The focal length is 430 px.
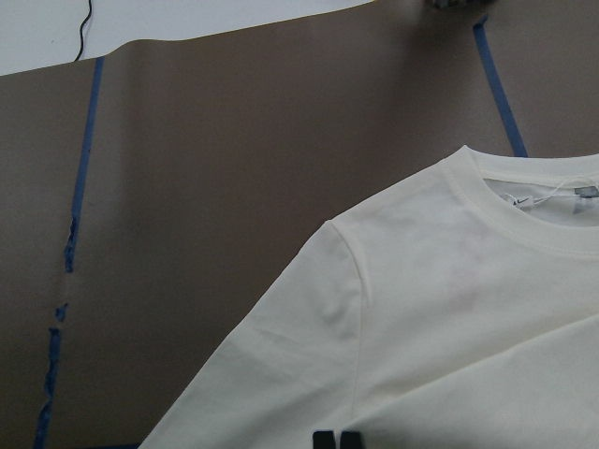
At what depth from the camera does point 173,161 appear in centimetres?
41.2

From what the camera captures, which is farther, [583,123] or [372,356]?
[583,123]

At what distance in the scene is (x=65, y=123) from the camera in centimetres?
45.5

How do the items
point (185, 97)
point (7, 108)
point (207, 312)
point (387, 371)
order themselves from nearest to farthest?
1. point (387, 371)
2. point (207, 312)
3. point (185, 97)
4. point (7, 108)

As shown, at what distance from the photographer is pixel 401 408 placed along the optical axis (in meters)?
0.222

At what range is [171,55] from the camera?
1.551 feet

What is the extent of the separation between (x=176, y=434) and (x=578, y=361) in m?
0.265

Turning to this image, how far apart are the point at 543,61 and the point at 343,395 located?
1.126 feet

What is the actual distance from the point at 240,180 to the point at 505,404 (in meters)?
0.268

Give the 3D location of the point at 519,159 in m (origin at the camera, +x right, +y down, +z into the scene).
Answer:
(0.181, -0.052, 0.356)

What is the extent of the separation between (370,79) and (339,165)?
0.099 m

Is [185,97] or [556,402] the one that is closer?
[556,402]

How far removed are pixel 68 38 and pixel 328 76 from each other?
48.8 centimetres

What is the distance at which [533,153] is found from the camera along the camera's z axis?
359mm

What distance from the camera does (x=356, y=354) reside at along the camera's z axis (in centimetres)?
31.1

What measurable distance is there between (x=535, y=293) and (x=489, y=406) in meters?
0.117

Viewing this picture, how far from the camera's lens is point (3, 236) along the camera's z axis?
1.333 ft

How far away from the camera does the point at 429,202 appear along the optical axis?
0.351 meters

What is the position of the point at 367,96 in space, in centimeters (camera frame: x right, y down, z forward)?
(6.3, -11.9, 40.9)

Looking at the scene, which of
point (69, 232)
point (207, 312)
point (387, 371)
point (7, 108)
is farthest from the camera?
point (7, 108)

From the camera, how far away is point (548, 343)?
251 millimetres

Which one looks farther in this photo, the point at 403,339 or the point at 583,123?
the point at 583,123

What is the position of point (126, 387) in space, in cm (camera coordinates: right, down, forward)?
(-13.2, 12.6, 32.9)
